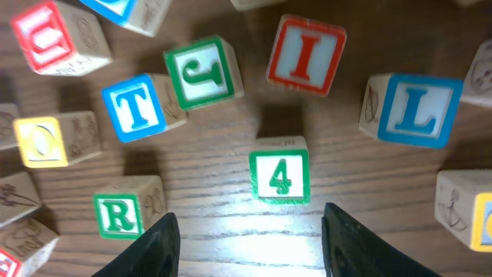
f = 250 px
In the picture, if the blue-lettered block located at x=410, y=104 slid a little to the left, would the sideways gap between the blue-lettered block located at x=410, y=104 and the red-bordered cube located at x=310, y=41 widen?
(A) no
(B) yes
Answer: A
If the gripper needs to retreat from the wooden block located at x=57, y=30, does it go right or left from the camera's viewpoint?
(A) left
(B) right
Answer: B
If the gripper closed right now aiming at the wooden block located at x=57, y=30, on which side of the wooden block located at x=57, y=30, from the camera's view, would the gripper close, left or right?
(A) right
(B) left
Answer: A
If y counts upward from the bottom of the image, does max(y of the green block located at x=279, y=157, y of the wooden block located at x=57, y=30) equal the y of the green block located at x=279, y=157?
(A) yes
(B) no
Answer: B
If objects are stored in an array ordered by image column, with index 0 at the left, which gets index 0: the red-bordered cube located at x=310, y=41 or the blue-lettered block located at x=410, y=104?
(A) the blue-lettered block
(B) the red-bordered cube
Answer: B
